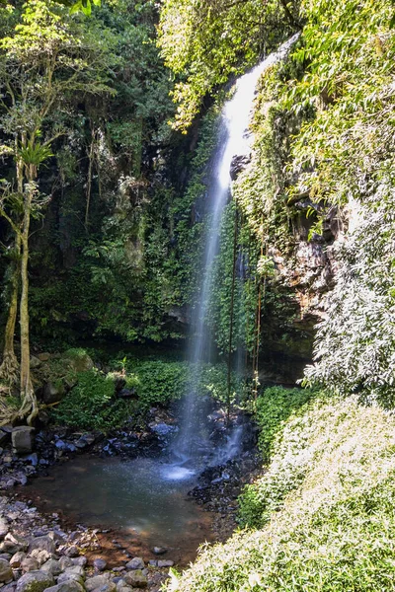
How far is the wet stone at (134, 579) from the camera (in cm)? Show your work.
Edge pixels: (124, 578), (147, 578)
Real span: about 24.8 cm
Span in the image = 147 - 124 = 23 px
Focal length: about 390 px
Depth = focal length * real span / span in the image = 390 * 24.8 / 23 = 420.5 cm
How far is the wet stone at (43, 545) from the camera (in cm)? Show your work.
Edge pixels: (29, 544), (55, 544)
Real span: about 30.2 cm
Span in the image = 55 - 29 = 26 px
Depth = focal length * real span / span in the image = 390 * 30.2 / 26 = 453.0 cm
